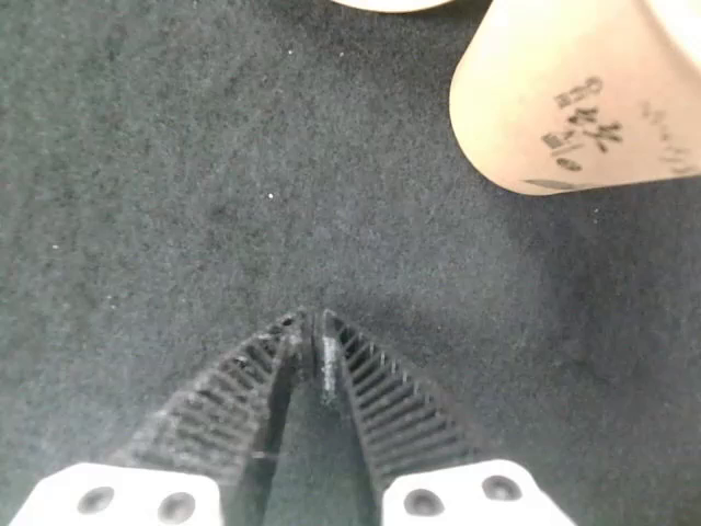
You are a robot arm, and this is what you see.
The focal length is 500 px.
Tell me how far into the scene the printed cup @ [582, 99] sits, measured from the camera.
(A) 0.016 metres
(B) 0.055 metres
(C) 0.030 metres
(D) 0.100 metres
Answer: D
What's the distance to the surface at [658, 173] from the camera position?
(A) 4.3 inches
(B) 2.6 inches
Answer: A
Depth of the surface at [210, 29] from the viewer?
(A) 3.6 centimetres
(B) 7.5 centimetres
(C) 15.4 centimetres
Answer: C
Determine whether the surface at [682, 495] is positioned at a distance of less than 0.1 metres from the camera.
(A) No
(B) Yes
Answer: A
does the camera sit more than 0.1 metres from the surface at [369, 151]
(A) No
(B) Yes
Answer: B
